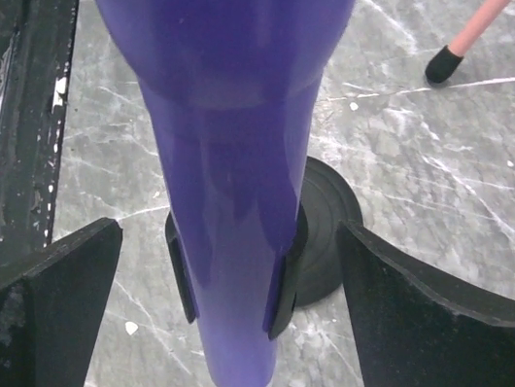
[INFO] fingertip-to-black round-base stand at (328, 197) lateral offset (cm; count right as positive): 7
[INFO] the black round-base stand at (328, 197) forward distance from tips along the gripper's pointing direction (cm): 11
